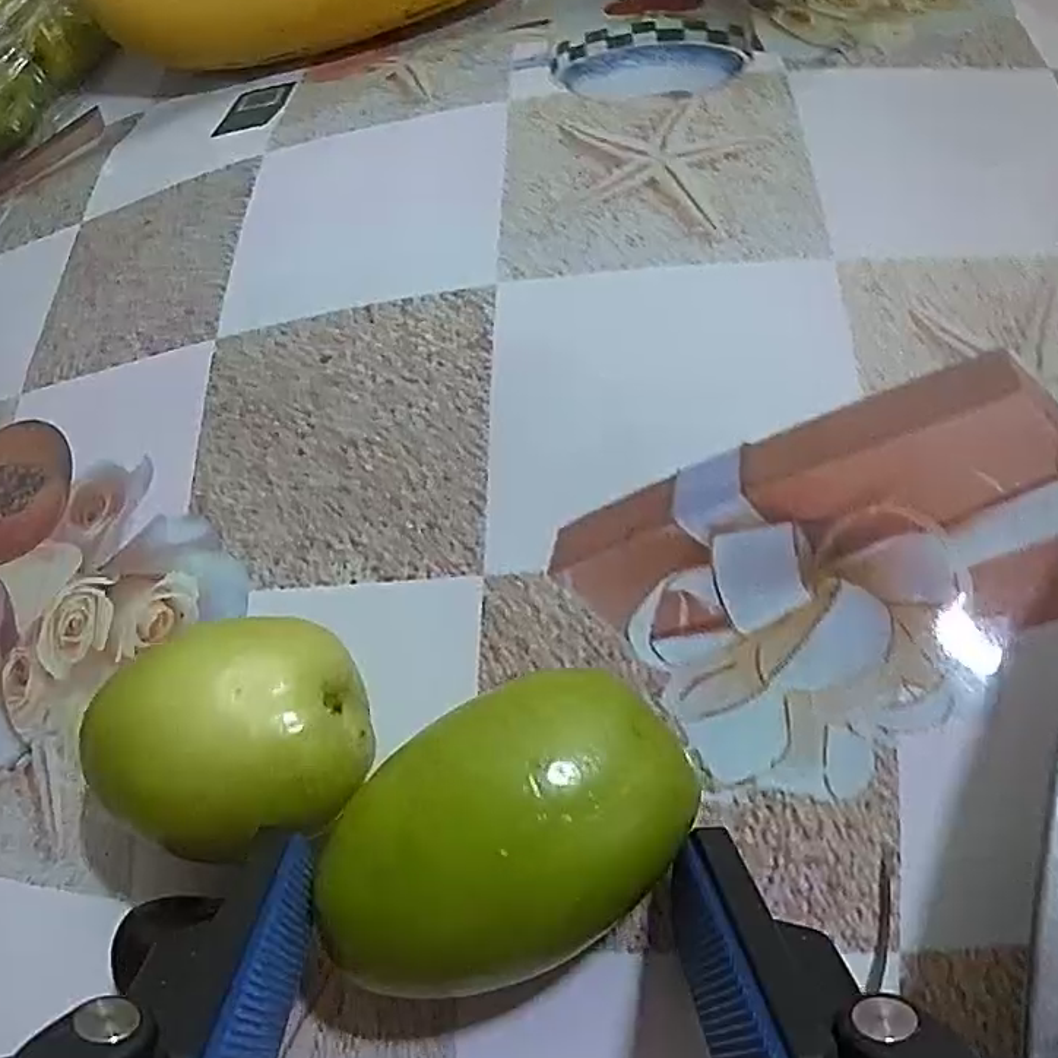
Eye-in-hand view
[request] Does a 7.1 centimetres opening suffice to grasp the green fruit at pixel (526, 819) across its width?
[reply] Yes
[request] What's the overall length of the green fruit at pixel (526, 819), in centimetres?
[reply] 5.5
